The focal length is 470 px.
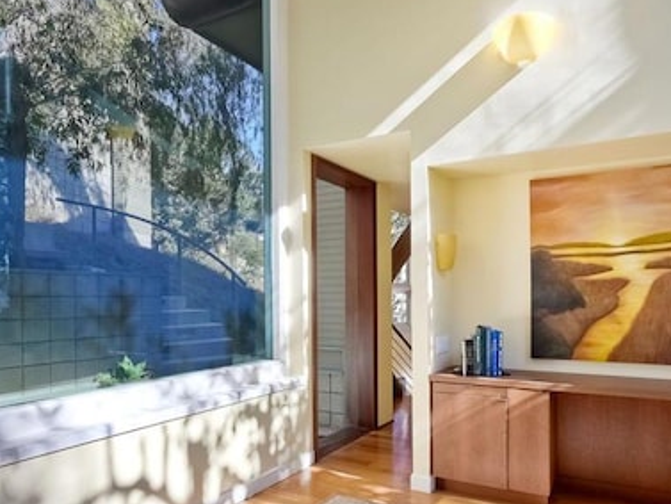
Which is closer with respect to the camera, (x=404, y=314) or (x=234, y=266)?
(x=234, y=266)

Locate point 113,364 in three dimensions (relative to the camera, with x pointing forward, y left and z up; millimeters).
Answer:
(2669, 1172, -618)

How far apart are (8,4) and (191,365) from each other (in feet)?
6.49

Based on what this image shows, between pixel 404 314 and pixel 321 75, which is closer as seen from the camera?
pixel 321 75

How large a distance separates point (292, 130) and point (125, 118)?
1.25 meters

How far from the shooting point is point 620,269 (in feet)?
9.12

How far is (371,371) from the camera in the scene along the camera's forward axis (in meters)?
4.48

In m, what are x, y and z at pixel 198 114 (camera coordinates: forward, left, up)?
(3.30, 0.85, 0.85)

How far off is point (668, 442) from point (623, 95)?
2071 mm

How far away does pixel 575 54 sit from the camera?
2.68 m

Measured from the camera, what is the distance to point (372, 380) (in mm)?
4475

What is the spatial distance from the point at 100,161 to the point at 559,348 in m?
2.93

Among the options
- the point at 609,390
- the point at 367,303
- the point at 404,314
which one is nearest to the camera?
the point at 609,390

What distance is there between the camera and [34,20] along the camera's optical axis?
2555 millimetres

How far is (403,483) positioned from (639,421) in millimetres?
1603

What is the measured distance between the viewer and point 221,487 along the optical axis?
285cm

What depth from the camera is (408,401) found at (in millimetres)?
5417

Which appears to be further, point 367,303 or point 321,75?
point 367,303

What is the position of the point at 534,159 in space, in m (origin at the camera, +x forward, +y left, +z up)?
(2.91, -1.26, 0.57)

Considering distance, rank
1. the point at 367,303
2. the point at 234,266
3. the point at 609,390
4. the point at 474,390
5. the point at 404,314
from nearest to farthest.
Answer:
the point at 609,390, the point at 474,390, the point at 234,266, the point at 367,303, the point at 404,314

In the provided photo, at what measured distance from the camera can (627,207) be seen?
2.80m

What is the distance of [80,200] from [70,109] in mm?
443

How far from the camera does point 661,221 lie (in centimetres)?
268
